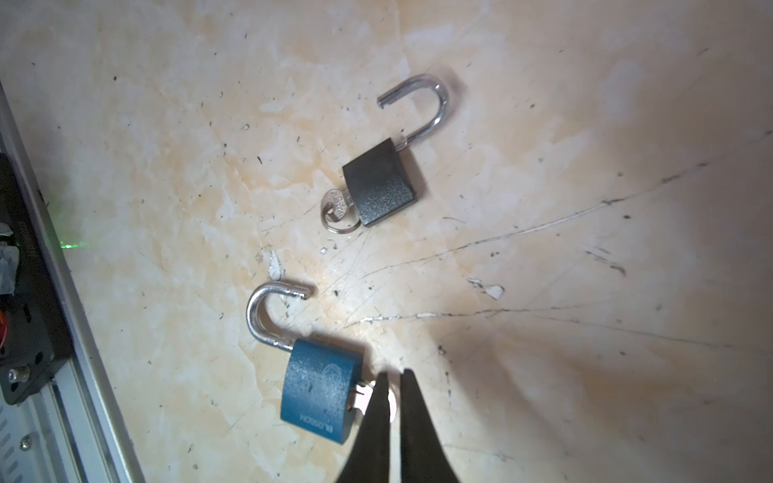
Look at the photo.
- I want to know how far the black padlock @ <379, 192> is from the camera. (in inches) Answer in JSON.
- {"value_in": 5.0}
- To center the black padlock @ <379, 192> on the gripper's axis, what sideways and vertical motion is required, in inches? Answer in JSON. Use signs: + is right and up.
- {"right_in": -0.1, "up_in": 1.9}
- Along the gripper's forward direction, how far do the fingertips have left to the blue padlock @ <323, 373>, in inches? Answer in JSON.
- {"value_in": 1.0}
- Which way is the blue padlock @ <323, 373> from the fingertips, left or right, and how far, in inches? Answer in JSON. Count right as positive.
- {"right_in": -1.2}
